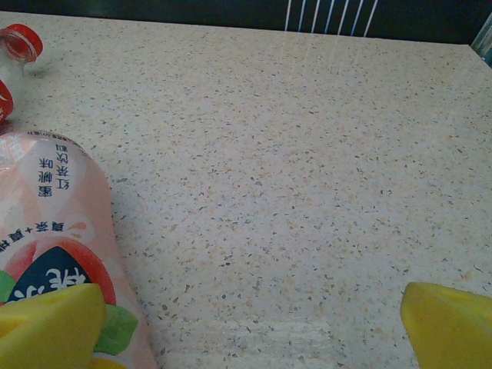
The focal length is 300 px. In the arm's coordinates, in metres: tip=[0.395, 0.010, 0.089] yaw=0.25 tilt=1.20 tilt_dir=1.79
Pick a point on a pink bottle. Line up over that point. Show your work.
Pink bottle: at (54, 223)
Where the gripper would land: (240, 359)
Gap right in the picture ≈ -0.083 m
Gap up in the picture ≈ 0.039 m
Picture right, in the arm's axes = (cos(yaw), sin(yaw)) = (cos(0.25), sin(0.25)) = (0.969, 0.247)
Picture up, in the arm's axes = (-sin(yaw), cos(yaw)) = (-0.247, 0.969)
Move = gap right × picture right + gap up × picture up = -0.083 × (0.969, 0.247) + 0.039 × (-0.247, 0.969) = (-0.090, 0.017) m
New position = tip + move = (0.395, 0.010) + (-0.090, 0.017) = (0.305, 0.027) m
Distance to move = √((-0.090)² + 0.017²) = 0.092 m
Already lined up (within 0.02 m)? 0.092 ≥ 0.02, so no
